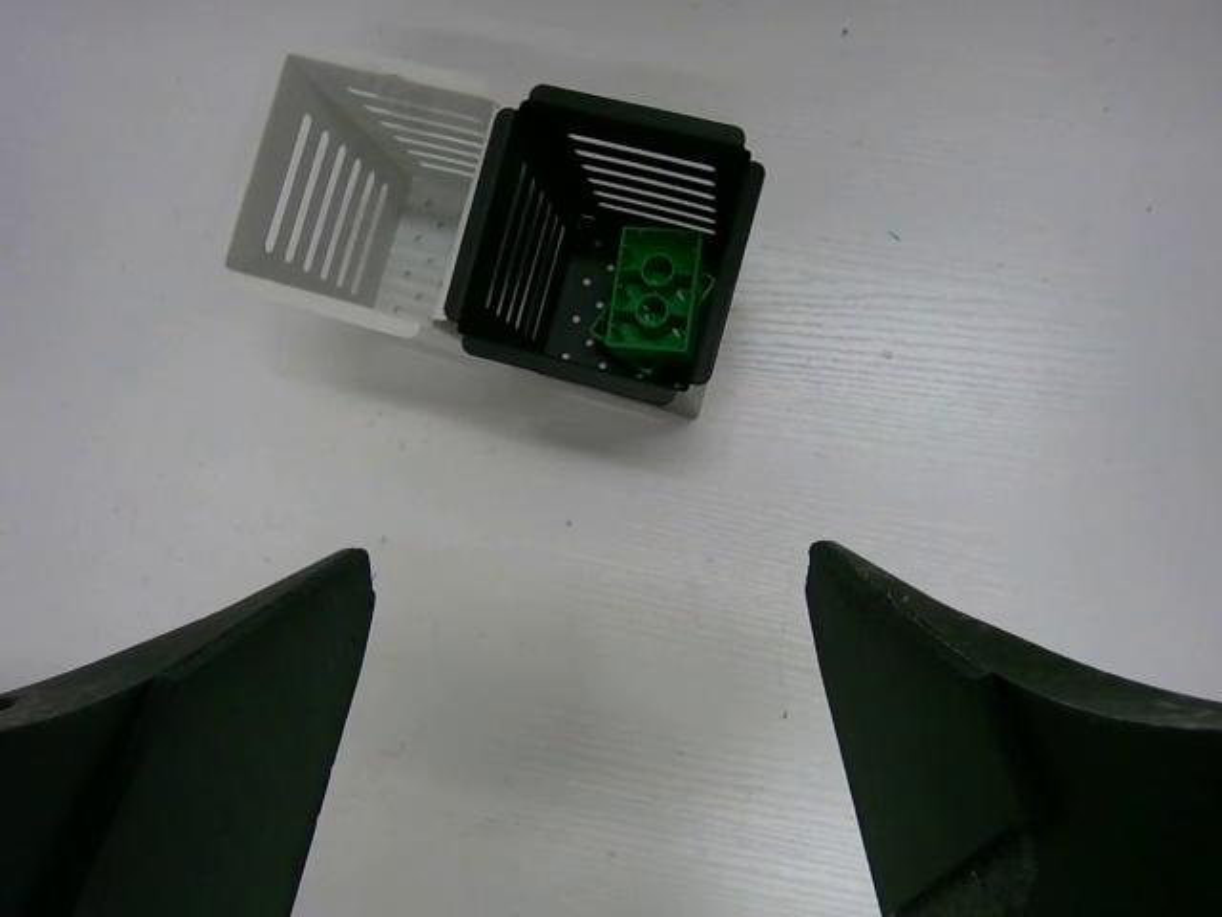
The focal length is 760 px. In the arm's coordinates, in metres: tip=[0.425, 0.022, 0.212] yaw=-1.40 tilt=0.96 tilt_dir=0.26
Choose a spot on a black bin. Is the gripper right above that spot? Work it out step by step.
Black bin: at (506, 249)
Spot straight below the gripper: (659, 539)
Offset right in the picture ≈ -0.044 m
Offset up in the picture ≈ 0.101 m
Picture right, in the arm's axes = (cos(yaw), sin(yaw)) = (cos(-1.40), sin(-1.40)) = (0.170, -0.985)
Picture up, in the arm's axes = (-sin(yaw), cos(yaw)) = (0.985, 0.170)
Move = offset right × picture right + offset up × picture up = -0.044 × (0.170, -0.985) + 0.101 × (0.985, 0.170) = (0.092, 0.061) m
Target = tip + move = (0.425, 0.022) + (0.092, 0.061) = (0.517, 0.083) m
Distance to move = √(0.092² + 0.061²) = 0.110 m
Lined up (within 0.02 m)? 0.110 ≥ 0.02, so no
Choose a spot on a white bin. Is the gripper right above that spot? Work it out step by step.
White bin: at (354, 211)
Spot straight below the gripper: (659, 539)
Offset right in the picture ≈ -0.120 m
Offset up in the picture ≈ 0.136 m
Picture right, in the arm's axes = (cos(yaw), sin(yaw)) = (cos(-1.40), sin(-1.40)) = (0.170, -0.985)
Picture up, in the arm's axes = (-sin(yaw), cos(yaw)) = (0.985, 0.170)
Move = offset right × picture right + offset up × picture up = -0.120 × (0.170, -0.985) + 0.136 × (0.985, 0.170) = (0.114, 0.141) m
Target = tip + move = (0.425, 0.022) + (0.114, 0.141) = (0.539, 0.163) m
Distance to move = √(0.114² + 0.141²) = 0.181 m
Lined up (within 0.02 m)? 0.181 ≥ 0.02, so no
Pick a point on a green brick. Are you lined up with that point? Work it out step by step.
Green brick: at (653, 297)
Spot straight below the gripper: (659, 539)
Offset right in the picture ≈ 0.004 m
Offset up in the picture ≈ 0.092 m
Picture right, in the arm's axes = (cos(yaw), sin(yaw)) = (cos(-1.40), sin(-1.40)) = (0.170, -0.985)
Picture up, in the arm's axes = (-sin(yaw), cos(yaw)) = (0.985, 0.170)
Move = offset right × picture right + offset up × picture up = 0.004 × (0.170, -0.985) + 0.092 × (0.985, 0.170) = (0.091, 0.012) m
Target = tip + move = (0.425, 0.022) + (0.091, 0.012) = (0.516, 0.034) m
Distance to move = √(0.091² + 0.012²) = 0.092 m
Lined up (within 0.02 m)? 0.092 ≥ 0.02, so no
